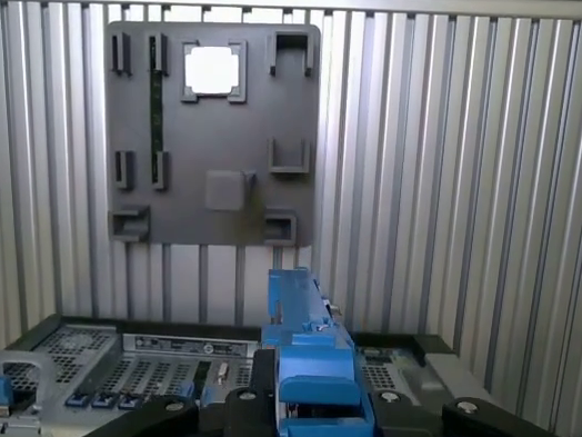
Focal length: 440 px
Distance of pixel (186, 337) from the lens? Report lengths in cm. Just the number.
44.4

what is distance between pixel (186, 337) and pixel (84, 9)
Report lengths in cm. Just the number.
34.2

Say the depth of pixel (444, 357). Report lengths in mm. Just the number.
411

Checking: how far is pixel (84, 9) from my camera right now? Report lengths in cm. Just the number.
42.3

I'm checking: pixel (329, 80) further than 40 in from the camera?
nope

